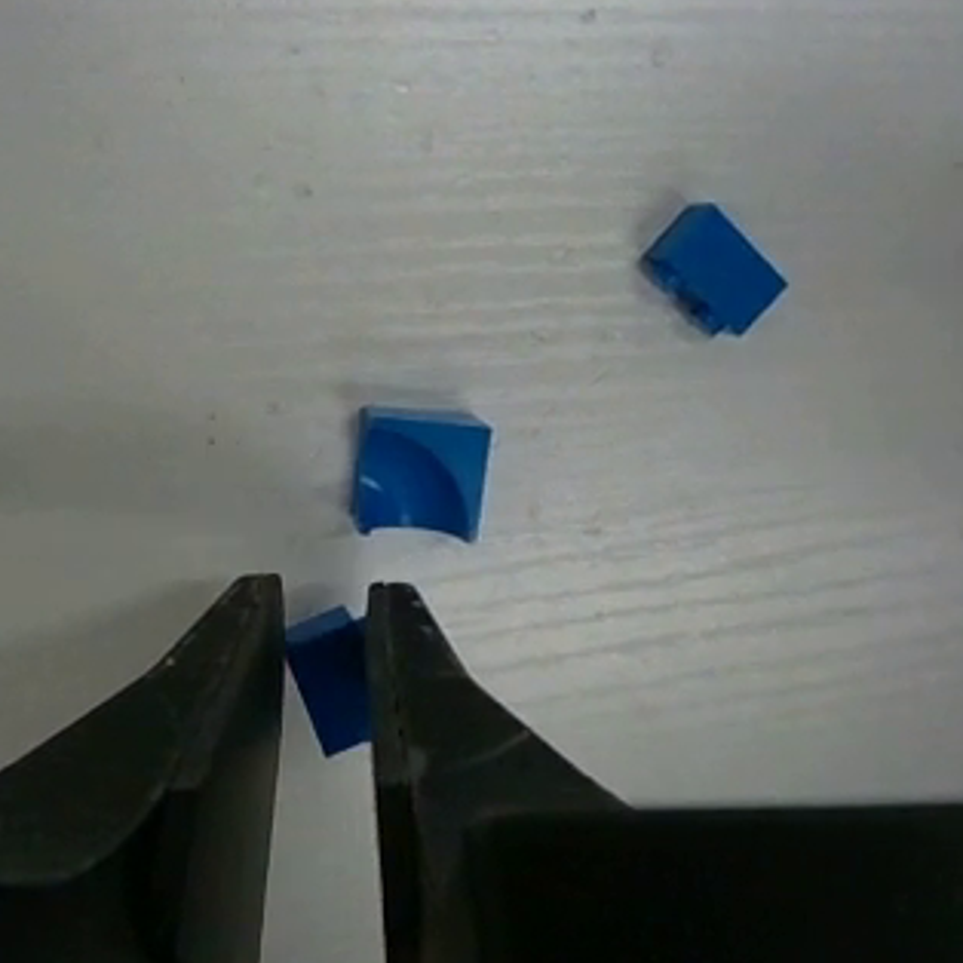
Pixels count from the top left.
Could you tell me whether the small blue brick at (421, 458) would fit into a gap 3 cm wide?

yes

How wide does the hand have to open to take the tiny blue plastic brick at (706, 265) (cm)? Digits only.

1.2

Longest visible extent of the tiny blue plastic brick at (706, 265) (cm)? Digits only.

1.7

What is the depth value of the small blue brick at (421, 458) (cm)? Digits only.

15.8

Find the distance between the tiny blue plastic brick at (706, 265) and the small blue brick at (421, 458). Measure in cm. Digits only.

4.5

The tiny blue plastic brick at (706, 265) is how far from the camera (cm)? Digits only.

15.8

